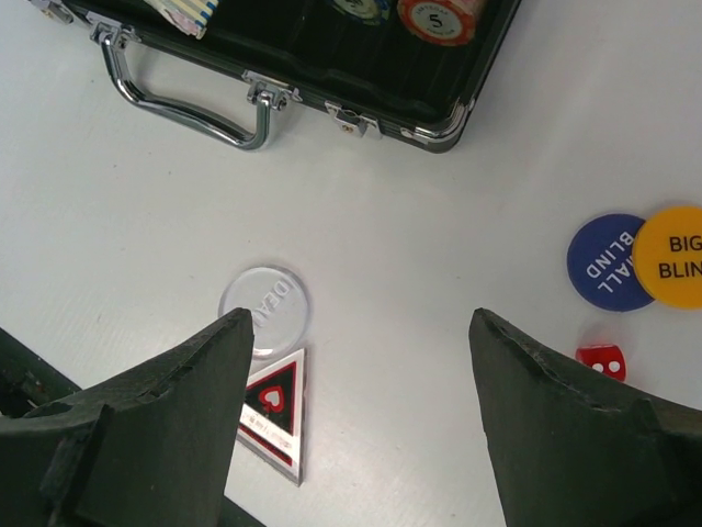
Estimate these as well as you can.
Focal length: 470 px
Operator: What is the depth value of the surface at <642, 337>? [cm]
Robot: 22.1 centimeters.
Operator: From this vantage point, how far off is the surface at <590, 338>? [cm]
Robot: 22.6 centimeters.
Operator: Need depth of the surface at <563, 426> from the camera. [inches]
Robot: 3.1 inches.
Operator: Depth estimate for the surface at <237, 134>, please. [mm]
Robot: 269 millimeters.
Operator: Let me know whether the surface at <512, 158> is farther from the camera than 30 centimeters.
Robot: No.
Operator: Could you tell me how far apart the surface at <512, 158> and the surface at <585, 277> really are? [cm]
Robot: 7.0 centimeters.
